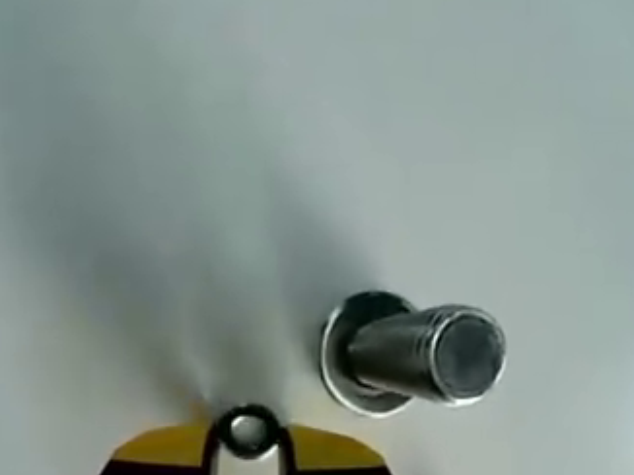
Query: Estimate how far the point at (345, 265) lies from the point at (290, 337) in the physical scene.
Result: 3.0 centimetres
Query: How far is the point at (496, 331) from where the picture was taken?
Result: 7.1 centimetres
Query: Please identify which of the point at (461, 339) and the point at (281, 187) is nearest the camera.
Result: the point at (461, 339)
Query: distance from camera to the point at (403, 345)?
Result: 7.8 centimetres
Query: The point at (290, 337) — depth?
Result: 12.9 centimetres
